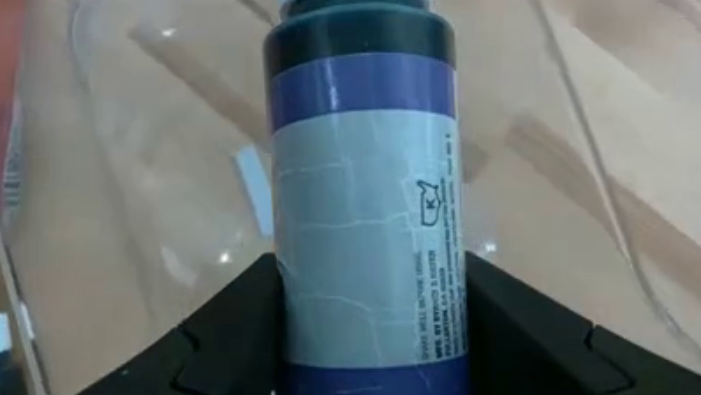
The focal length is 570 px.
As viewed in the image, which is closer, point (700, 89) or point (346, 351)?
point (346, 351)

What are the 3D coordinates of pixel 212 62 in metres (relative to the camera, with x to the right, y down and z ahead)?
(-0.061, -0.059, 0.250)

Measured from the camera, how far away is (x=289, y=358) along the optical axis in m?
0.092

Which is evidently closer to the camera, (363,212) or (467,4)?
(363,212)

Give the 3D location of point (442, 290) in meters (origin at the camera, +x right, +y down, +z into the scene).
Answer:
(0.014, 0.015, 0.092)

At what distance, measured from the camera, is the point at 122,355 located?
0.766 feet

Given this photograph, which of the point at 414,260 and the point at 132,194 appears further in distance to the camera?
the point at 132,194

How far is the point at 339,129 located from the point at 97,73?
0.193 metres

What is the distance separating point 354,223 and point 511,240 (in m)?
0.178

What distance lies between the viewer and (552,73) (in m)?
0.260

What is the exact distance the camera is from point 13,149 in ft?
0.726

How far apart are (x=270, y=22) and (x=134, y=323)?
14.2 cm

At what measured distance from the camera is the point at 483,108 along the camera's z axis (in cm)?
25.6

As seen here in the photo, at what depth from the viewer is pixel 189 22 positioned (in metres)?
0.250

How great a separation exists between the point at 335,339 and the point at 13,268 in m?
0.200

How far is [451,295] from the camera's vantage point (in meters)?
0.093

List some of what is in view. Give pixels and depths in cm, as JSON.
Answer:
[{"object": "purple food-colouring bottle", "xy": [361, 154], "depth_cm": 8.9}]

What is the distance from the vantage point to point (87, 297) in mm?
234
